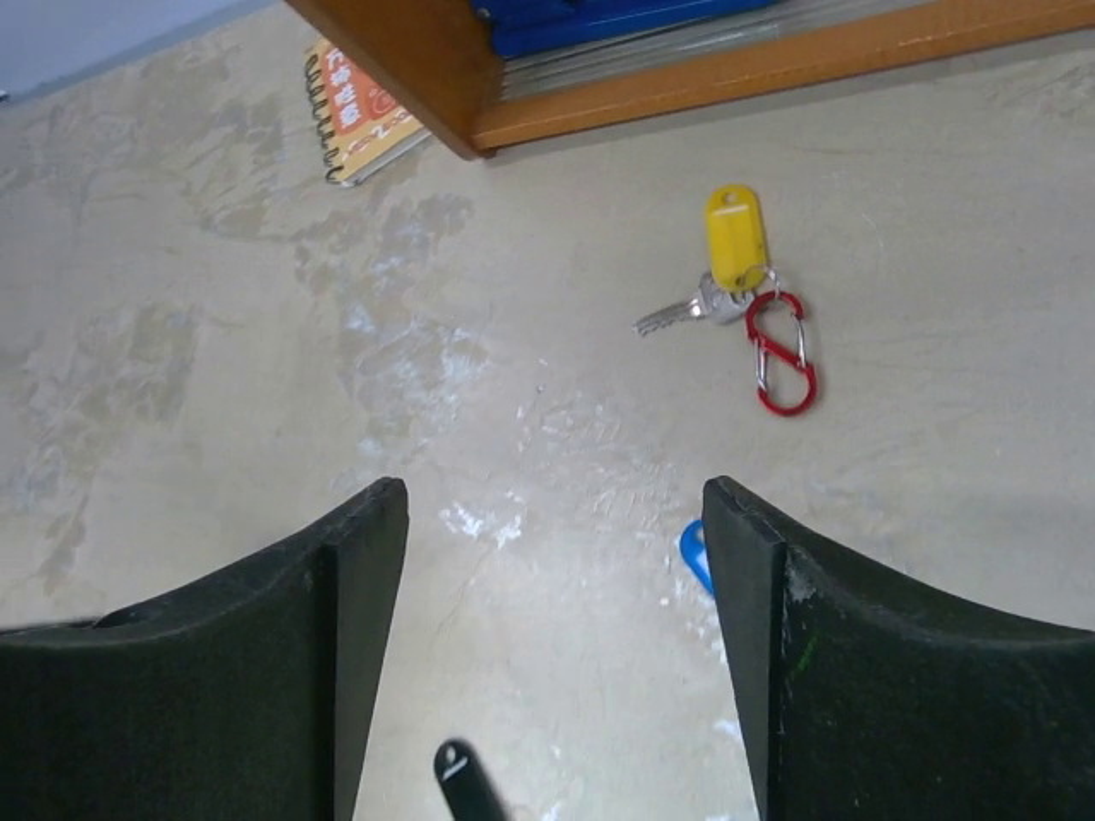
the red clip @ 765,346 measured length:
5 centimeters
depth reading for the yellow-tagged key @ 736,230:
28 centimeters
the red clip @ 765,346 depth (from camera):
27 centimeters
